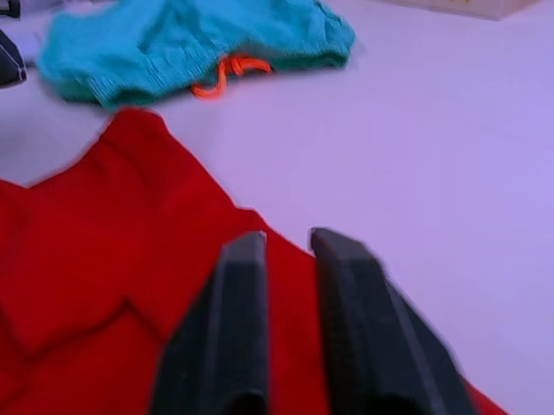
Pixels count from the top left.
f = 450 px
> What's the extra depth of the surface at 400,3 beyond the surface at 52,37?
17.0 cm
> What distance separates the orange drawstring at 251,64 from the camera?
37.4 cm
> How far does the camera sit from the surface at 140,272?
18.8 cm
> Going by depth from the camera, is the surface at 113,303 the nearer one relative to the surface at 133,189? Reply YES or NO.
YES
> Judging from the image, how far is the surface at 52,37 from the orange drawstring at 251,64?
20.8 cm
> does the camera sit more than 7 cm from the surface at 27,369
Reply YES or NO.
YES
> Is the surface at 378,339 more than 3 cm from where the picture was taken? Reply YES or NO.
YES
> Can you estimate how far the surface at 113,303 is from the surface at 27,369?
3.6 cm
